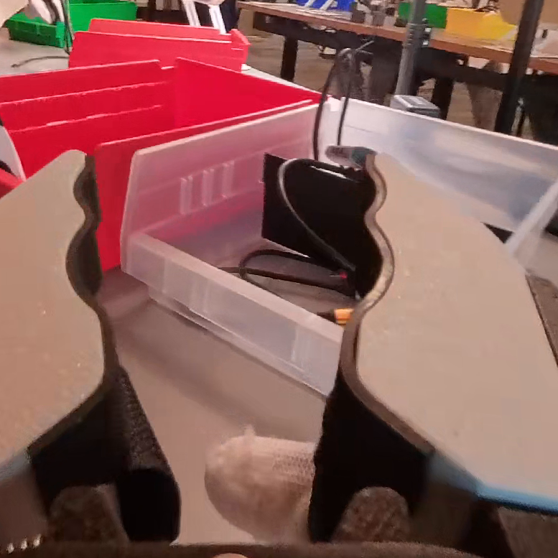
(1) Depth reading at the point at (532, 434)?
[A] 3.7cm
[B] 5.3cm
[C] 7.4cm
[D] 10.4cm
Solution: C
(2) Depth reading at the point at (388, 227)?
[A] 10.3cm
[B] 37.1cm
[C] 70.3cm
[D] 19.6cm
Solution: A
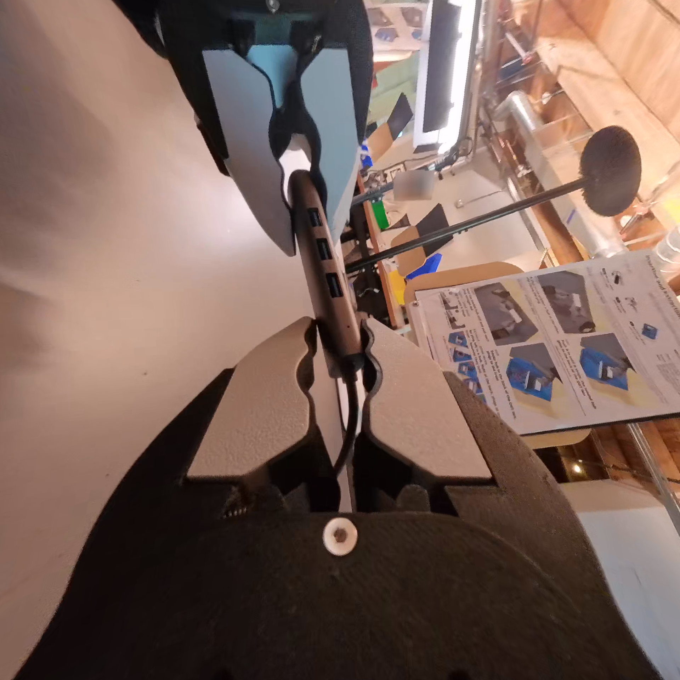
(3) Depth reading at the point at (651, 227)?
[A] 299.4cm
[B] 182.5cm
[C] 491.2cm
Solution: A
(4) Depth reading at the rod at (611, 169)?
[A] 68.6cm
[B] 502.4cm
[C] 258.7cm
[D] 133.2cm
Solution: D
